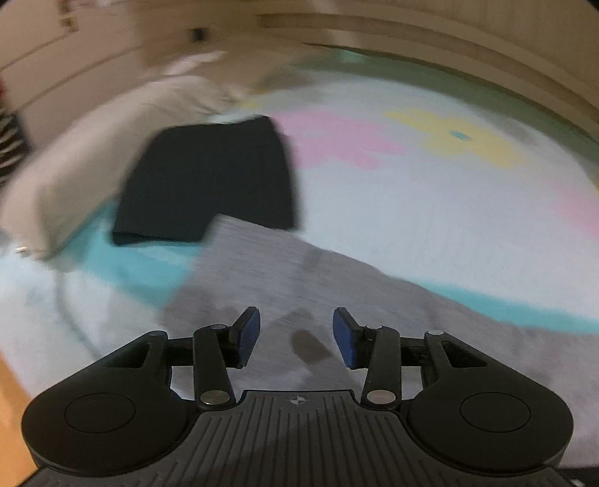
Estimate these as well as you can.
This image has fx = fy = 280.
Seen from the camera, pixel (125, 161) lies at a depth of 39.6cm.
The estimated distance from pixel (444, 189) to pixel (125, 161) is 52.7cm.
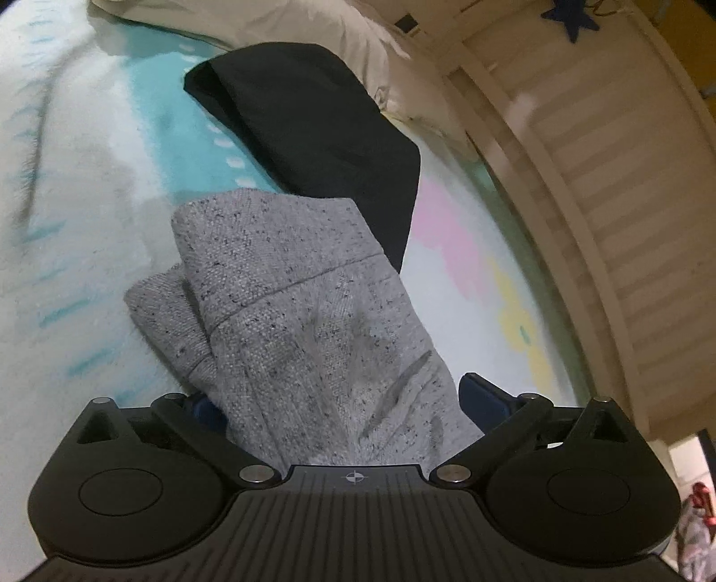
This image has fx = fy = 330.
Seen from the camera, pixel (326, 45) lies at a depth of 36.2cm.
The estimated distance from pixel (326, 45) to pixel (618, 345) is 125.4cm.
